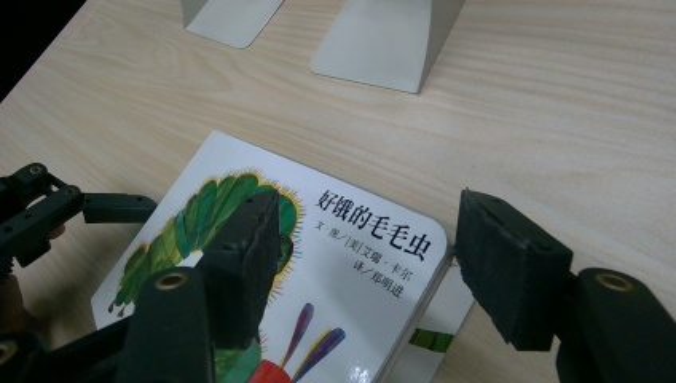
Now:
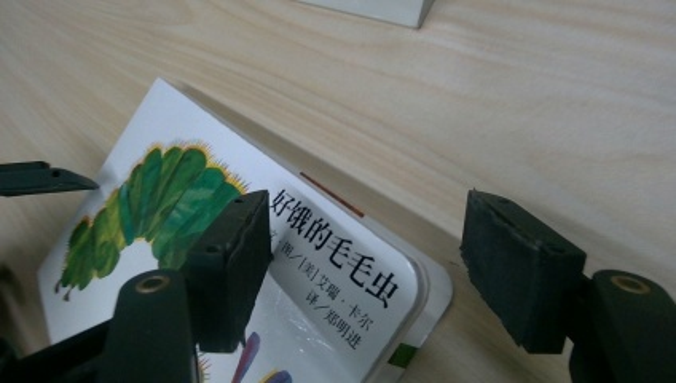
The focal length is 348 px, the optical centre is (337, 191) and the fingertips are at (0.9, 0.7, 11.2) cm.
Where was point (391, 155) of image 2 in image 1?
[405, 183]
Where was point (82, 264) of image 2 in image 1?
[137, 283]
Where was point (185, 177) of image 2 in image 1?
[239, 197]
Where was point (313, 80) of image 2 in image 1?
[338, 131]
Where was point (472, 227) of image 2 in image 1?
[465, 226]
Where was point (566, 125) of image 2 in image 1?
[530, 156]
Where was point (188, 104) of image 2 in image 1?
[241, 144]
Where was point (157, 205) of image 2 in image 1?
[212, 222]
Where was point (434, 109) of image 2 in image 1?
[435, 149]
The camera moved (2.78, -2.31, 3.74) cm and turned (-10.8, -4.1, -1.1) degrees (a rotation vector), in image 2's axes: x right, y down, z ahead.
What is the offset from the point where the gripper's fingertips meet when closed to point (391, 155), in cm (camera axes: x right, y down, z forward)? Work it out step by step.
In image 1: (405, 183)
Lens distortion: small
With the camera's turn undone = (405, 183) rotated by (10.8, 4.1, 1.1) degrees = (434, 117)
Parallax in x = 434 - 391 = 43 px
Pixels from centre = 434 - 337 = 97 px
Depth = (focal length * move right - pixels from centre * move ahead) / parallax = (348 * 2.78 - 97 * 3.74) / 43 = (967.44 - 362.78) / 43 = 604.66 / 43 = 14.1 cm
Right of the camera = (x - centre x) * depth / focal length = (391 - 337) * 14.1 / 348 = 2.2 cm
Down from the camera = (y - centre y) * depth / focal length = (155 - 191) * 14.1 / 348 = -1.5 cm
Offset = (right, down, depth) - fingertips = (2.2, -1.5, 14.1) - (0.9, 0.7, 11.2) = (1.3, -2.2, 2.9) cm
Between the fingers? no
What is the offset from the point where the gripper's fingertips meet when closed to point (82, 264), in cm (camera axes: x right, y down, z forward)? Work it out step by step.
In image 1: (137, 283)
Lens distortion: small
With the camera's turn undone = (137, 283) rotated by (10.8, 4.1, 1.1) degrees = (173, 210)
Parallax in x = 173 - 82 = 91 px
Pixels from centre = 173 - 337 = -164 px
Depth = (focal length * move right - pixels from centre * move ahead) / parallax = (348 * 2.78 - (-164) * 3.74) / 91 = (967.44 - (-613.36)) / 91 = 1580.8 / 91 = 17.4 cm
Right of the camera: about -12.9 cm
Down from the camera: about 3.7 cm
Offset = (right, down, depth) - fingertips = (-12.9, 3.7, 17.4) - (0.9, 0.7, 11.2) = (-13.8, 3.0, 6.2) cm
Between the fingers? no
